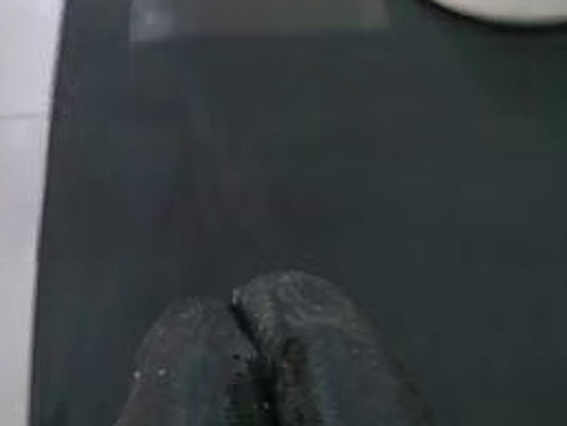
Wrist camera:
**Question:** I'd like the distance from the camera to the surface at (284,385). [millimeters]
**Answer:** 74 mm

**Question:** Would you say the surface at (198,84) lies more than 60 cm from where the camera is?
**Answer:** no

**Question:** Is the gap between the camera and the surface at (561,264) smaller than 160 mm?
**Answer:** no

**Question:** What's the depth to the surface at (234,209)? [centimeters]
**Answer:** 30.1 cm

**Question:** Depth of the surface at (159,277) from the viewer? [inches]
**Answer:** 11.2 in

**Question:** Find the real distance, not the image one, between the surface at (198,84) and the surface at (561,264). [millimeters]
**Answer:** 143 mm

